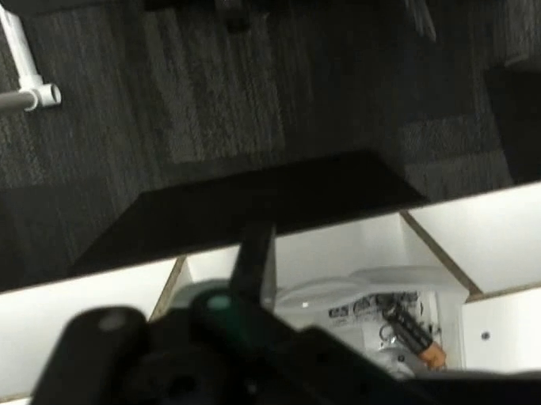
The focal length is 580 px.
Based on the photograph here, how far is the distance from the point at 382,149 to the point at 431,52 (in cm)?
22.6

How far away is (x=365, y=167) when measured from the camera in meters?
1.06

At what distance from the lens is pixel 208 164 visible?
4.105 feet

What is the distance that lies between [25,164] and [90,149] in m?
0.14

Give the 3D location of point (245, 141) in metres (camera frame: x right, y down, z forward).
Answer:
(-0.050, -0.130, 1.239)

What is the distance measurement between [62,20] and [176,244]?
0.61 meters

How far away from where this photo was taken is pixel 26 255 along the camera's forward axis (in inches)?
51.32

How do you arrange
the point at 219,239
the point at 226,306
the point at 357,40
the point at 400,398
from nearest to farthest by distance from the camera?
the point at 400,398 → the point at 226,306 → the point at 219,239 → the point at 357,40

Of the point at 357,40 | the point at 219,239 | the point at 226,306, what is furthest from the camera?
the point at 357,40

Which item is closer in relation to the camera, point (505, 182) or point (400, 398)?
point (400, 398)

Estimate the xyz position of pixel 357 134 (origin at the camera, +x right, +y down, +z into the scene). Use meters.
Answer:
(0.188, -0.147, 1.235)

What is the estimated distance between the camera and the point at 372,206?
0.81 meters

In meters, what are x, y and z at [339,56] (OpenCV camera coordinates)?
(0.144, -0.304, 1.202)

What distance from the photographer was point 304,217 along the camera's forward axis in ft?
2.72

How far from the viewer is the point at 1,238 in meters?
1.29

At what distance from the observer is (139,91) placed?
1.22 metres

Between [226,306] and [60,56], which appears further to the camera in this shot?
[60,56]

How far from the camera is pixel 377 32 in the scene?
46.83 inches

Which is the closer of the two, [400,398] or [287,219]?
[400,398]

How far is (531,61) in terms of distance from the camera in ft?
3.50

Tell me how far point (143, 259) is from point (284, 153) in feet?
1.72

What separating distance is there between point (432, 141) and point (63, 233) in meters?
0.82

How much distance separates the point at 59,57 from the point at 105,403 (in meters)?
1.23
